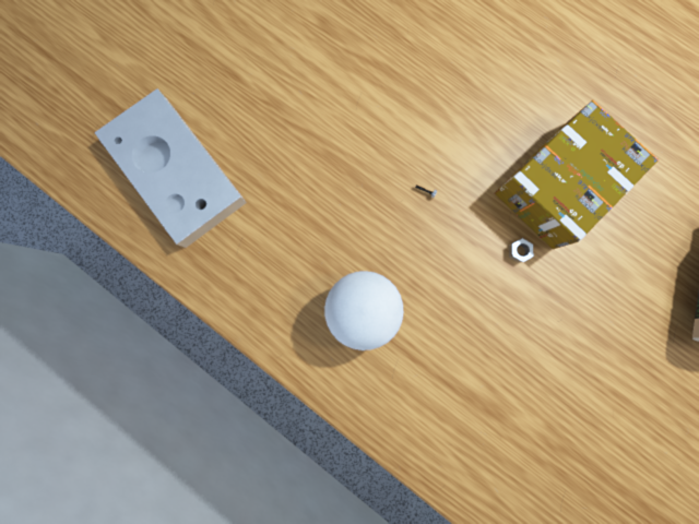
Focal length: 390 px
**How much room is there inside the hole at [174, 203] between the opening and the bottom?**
0.007 meters

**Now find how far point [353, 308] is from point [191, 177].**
0.167 meters

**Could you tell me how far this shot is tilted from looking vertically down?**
7 deg

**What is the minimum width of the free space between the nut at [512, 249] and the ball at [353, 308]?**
0.100 meters

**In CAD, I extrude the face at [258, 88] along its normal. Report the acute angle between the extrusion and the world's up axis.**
0 deg

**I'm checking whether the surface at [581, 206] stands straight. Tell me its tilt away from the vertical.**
90 deg

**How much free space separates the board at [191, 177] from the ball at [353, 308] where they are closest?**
0.102 meters

